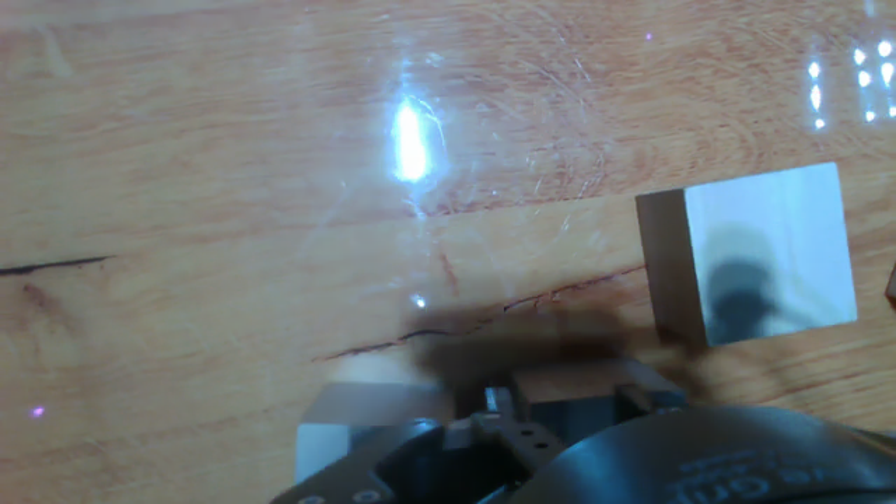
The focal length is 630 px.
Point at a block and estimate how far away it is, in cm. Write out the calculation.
Location: (745, 245)
Opposite edges: (735, 180), (761, 336)
Apparent span = sqrt((761 - 735)^2 + (336 - 180)^2) = 158 px
Real span ≈ 5.9 cm
Distance from the camera = focal length * real span / apparent span = 630 * 5.9 / 158 = 23.5 cm
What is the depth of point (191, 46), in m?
0.281
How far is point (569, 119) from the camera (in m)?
0.289
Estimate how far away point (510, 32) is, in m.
0.286
